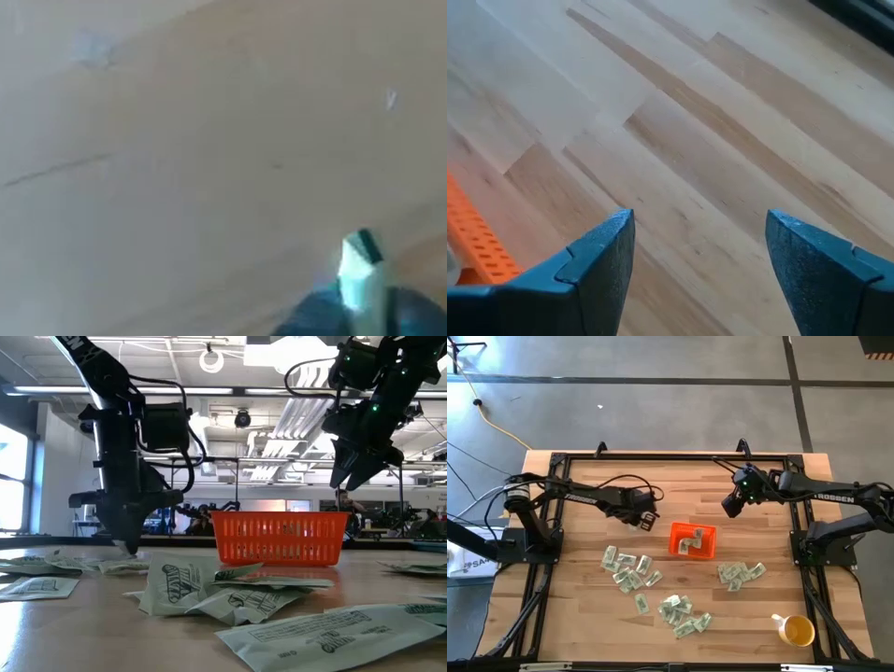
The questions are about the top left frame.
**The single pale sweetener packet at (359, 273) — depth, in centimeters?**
9.9

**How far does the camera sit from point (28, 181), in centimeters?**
11.2

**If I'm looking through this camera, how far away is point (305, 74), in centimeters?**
10.3

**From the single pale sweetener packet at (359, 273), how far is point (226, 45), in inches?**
1.8

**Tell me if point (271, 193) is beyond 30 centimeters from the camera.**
nope

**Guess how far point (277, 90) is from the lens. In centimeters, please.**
10.4

